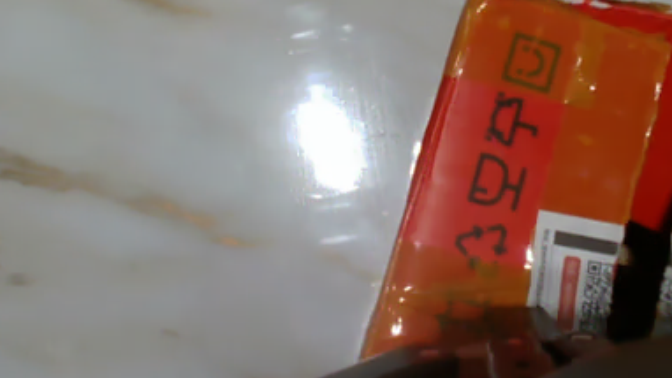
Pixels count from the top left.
- how far away is pixel (131,108) from the box located at (551,157)
- about 8.4 inches
- Can you see a white label?
- yep
